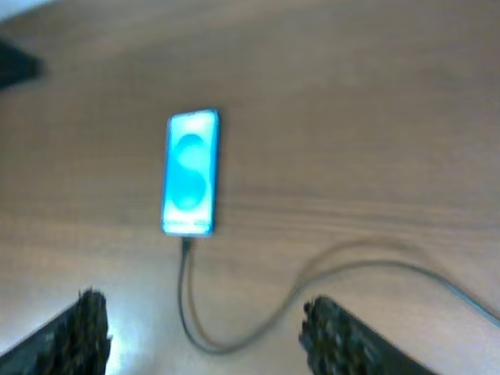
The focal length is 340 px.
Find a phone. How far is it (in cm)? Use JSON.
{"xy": [192, 133], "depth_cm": 44.2}
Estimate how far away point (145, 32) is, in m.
0.529
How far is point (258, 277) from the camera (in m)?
0.380
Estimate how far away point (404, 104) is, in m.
0.342
